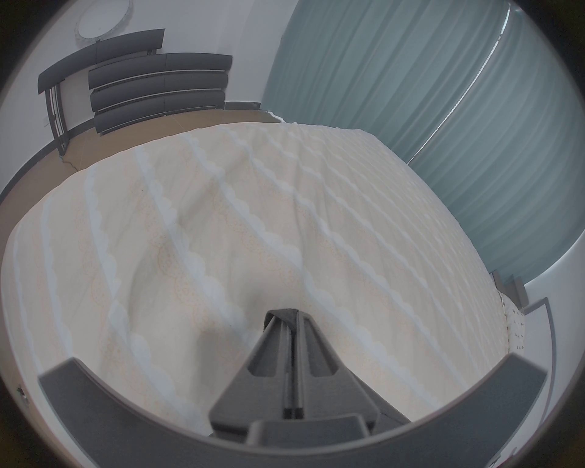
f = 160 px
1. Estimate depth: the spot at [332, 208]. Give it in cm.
23.7 cm.
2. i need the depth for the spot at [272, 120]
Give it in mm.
1543 mm.
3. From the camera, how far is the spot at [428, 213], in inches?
17.4 in.
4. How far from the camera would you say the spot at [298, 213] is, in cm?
20.0 cm.
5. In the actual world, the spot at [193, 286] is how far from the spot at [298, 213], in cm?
14.2 cm.
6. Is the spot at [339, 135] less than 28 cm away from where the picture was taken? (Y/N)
N.
